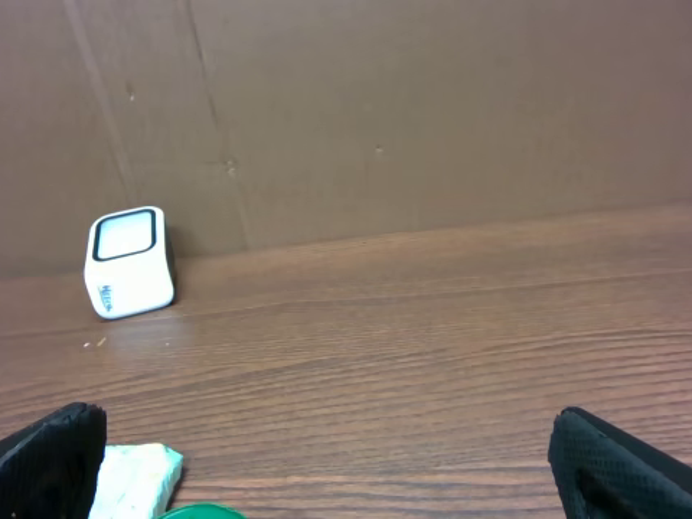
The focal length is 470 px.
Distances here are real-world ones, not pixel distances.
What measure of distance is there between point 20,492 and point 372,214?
570 millimetres

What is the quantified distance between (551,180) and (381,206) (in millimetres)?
215

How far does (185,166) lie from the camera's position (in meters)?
0.60

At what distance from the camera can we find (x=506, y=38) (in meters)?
0.52

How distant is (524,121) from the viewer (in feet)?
1.85

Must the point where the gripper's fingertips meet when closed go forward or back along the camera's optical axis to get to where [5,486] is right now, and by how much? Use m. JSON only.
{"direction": "back", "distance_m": 0.028}

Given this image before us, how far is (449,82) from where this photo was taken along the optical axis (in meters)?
0.55

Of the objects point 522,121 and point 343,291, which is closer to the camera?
point 343,291

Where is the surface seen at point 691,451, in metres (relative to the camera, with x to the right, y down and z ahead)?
(0.206, 0.115, 0.284)

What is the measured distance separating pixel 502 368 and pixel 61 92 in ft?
1.95

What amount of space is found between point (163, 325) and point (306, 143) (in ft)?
0.90

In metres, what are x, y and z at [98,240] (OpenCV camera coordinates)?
(-0.293, -0.023, 0.541)

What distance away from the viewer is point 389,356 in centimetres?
40.2

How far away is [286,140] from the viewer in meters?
0.58

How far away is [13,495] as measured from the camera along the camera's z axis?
0.07 meters

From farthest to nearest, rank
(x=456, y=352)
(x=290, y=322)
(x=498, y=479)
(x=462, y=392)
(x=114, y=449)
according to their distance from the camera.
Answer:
(x=290, y=322) → (x=456, y=352) → (x=462, y=392) → (x=114, y=449) → (x=498, y=479)

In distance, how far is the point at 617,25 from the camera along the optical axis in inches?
20.21

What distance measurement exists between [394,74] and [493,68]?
0.11 meters

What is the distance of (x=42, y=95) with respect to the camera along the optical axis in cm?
56.9

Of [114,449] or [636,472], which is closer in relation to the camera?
[636,472]

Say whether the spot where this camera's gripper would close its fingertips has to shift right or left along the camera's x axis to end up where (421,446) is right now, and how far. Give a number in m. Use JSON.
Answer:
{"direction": "right", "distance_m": 0.054}

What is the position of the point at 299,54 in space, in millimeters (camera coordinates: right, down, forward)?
(-54, -238, 537)

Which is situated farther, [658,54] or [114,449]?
[658,54]

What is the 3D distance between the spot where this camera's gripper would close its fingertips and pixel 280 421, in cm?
27.3

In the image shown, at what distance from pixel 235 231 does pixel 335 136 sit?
19.1 centimetres

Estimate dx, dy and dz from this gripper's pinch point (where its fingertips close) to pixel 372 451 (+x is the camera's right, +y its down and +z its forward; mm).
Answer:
(21, 94, 219)

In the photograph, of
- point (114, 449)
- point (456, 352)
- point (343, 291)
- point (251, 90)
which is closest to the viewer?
point (114, 449)
